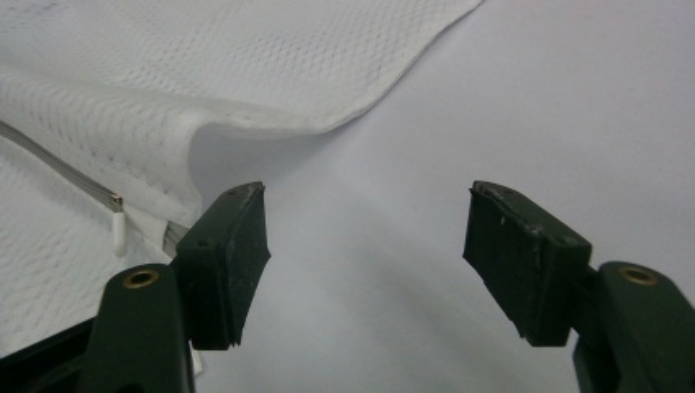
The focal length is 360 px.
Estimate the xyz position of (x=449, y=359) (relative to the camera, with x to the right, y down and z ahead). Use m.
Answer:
(0.036, 0.056, 0.122)

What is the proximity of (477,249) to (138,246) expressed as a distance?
0.145m

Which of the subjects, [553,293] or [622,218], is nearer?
[553,293]

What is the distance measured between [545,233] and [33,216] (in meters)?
0.226

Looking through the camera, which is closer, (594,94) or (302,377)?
(302,377)

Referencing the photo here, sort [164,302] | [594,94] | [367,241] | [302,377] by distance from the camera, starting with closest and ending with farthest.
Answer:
[164,302] → [302,377] → [367,241] → [594,94]

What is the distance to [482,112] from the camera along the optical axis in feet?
0.618

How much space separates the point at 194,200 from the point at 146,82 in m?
0.132

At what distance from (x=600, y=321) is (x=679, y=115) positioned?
167 mm

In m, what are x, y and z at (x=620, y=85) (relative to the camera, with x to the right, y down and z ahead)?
(0.143, -0.058, 0.185)

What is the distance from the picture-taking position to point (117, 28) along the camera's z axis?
0.264m

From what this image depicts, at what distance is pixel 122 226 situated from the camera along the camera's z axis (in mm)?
161

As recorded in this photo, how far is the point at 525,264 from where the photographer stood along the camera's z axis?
7.7 cm

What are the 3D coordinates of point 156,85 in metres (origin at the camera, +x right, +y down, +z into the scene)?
(-0.119, -0.069, 0.221)

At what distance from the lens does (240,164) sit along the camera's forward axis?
0.585 ft

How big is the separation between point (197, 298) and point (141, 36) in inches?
10.11

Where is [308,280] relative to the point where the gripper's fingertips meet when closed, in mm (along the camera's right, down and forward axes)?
(-24, 28, 31)

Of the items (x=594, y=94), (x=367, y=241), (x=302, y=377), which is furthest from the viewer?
(x=594, y=94)

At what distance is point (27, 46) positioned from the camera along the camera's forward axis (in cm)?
26.9

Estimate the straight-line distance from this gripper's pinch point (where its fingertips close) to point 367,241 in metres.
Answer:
0.040

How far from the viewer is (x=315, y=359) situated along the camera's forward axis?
0.418 feet

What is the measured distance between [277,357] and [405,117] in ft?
0.437

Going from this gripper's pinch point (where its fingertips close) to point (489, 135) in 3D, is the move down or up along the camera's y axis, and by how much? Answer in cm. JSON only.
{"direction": "up", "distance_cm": 3.8}

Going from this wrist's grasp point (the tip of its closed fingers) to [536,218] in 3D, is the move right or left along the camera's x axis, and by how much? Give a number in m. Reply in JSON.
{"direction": "right", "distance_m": 0.033}

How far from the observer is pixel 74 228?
0.172m

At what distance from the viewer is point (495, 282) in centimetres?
8.8

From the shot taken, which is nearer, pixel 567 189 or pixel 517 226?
pixel 517 226
